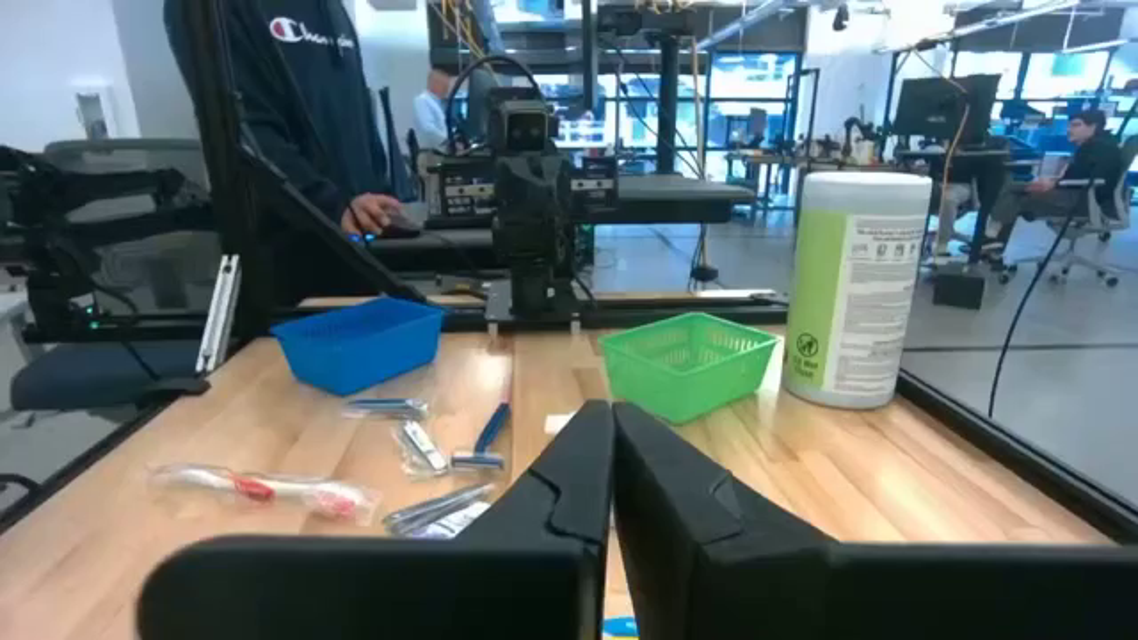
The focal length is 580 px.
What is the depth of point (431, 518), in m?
0.383
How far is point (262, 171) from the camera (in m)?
0.685
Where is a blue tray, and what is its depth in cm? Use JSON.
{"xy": [352, 345], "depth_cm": 54.7}
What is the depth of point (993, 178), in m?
3.757
